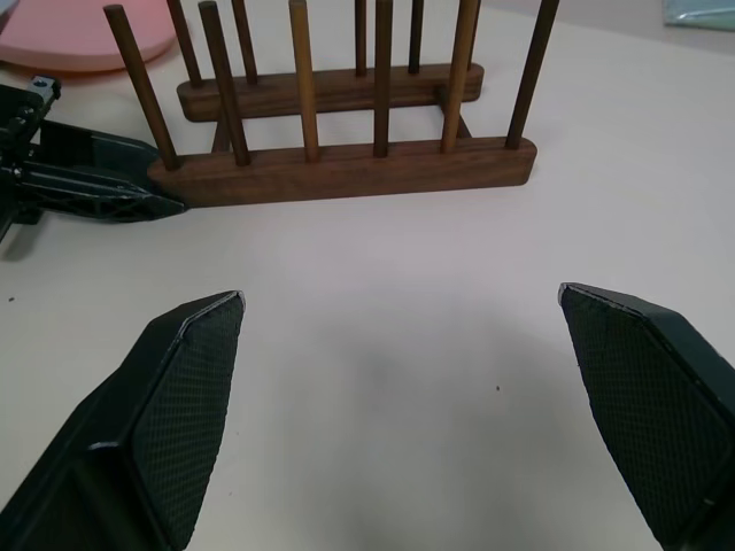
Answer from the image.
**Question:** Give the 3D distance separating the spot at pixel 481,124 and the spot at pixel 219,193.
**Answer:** 18.1 cm.

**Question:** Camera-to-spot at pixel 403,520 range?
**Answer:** 14.0 cm.

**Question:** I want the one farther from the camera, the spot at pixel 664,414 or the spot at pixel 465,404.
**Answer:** The spot at pixel 465,404.

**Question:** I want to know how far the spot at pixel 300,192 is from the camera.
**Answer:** 24.8 cm.

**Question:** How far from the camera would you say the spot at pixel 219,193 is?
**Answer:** 24.4 cm.

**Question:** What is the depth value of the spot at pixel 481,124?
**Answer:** 31.0 cm.

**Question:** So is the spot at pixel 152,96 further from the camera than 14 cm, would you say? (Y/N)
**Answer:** Y.

